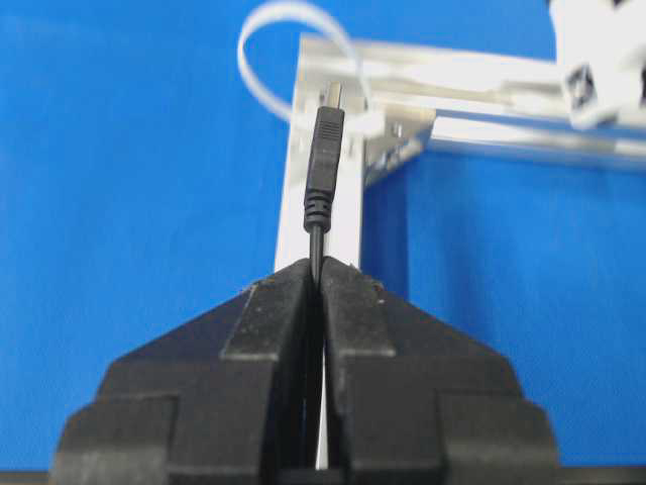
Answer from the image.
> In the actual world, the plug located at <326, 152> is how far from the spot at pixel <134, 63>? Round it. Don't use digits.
eighteen centimetres
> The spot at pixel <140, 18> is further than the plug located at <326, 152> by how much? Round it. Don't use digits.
sixteen centimetres
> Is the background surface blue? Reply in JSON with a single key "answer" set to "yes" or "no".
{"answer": "yes"}
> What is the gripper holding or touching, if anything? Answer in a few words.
A black cable with a connector
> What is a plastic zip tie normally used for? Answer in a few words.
Fastening or bundling things together
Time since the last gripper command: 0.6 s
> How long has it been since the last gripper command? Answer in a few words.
0.6 s
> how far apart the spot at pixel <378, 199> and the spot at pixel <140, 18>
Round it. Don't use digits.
fifteen centimetres
